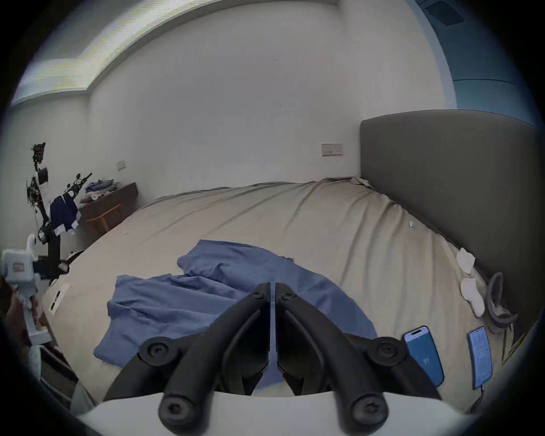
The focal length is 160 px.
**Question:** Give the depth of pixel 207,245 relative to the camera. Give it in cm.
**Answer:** 56.4 centimeters

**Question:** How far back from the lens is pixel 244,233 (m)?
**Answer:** 0.618 meters

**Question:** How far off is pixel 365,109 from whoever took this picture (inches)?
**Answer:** 38.0 inches

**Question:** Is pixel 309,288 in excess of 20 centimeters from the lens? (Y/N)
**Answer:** Y

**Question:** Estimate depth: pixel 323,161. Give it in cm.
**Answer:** 120.5 centimeters

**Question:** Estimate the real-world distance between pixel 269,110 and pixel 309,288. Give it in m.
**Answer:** 1.213 meters

